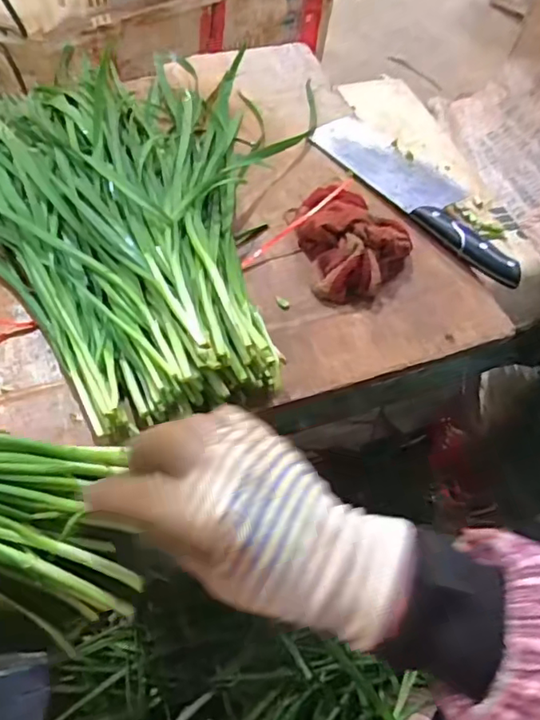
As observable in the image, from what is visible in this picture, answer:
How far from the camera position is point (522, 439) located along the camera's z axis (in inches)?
30.05

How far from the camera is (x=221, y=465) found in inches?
11.02

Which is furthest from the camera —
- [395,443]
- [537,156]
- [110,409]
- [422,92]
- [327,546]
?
[422,92]

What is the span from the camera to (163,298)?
41.8cm

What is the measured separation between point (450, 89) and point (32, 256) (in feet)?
4.727

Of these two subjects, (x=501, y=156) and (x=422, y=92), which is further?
(x=422, y=92)

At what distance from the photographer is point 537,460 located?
0.736 metres

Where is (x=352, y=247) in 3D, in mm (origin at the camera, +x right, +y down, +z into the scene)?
(72, -99, 502)

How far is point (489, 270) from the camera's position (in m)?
0.543

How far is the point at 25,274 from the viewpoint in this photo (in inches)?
18.68

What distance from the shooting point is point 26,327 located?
0.468 metres

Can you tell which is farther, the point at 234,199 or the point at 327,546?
the point at 234,199

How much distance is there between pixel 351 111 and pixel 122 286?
41.7 centimetres

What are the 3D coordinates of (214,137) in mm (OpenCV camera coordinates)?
(-59, -238, 613)

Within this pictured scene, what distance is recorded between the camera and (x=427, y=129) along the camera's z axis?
2.337 ft

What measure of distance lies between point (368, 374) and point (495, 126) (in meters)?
1.124

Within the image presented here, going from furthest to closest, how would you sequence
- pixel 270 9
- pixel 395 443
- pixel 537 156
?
pixel 537 156 → pixel 270 9 → pixel 395 443

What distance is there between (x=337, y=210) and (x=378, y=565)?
13.42 inches

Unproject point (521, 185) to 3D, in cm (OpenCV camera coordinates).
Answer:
(54.2, -37.7, 123.8)

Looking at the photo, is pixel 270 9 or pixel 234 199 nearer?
pixel 234 199

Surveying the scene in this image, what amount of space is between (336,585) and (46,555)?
159 millimetres

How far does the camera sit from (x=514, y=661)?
0.854 ft

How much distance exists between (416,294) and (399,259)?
3.7 cm
